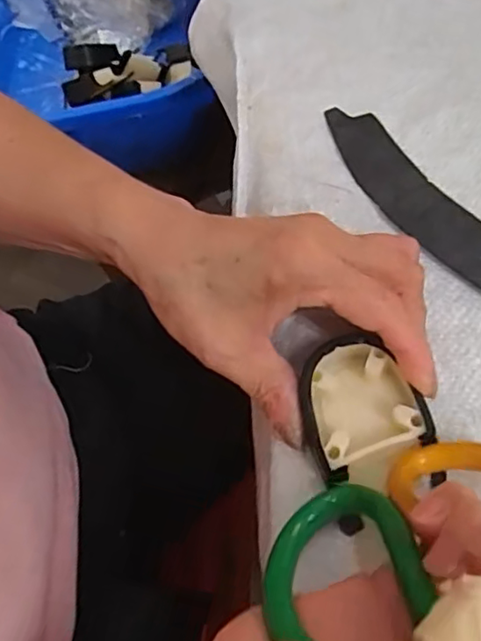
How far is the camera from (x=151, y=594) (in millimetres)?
429

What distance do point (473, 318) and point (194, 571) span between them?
282 mm

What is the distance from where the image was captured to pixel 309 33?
37.8cm

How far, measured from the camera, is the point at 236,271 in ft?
0.734

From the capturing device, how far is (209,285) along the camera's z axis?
0.230 metres

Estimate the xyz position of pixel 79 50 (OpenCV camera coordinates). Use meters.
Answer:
(-0.174, -0.298, 0.636)

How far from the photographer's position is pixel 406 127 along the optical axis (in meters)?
0.315

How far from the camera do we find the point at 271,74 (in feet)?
1.182

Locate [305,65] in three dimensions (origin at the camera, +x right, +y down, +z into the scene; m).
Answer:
(0.043, -0.167, 0.359)

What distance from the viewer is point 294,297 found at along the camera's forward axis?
0.220 meters

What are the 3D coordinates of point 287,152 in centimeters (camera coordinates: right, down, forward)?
(2.8, -9.8, 32.4)

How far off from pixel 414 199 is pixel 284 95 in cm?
11.7

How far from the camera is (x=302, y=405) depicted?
234 millimetres

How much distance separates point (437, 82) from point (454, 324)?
165 millimetres

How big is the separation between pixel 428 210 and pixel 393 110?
3.19 inches

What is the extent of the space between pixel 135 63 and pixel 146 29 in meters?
0.241

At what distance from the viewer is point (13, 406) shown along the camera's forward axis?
29.0 centimetres
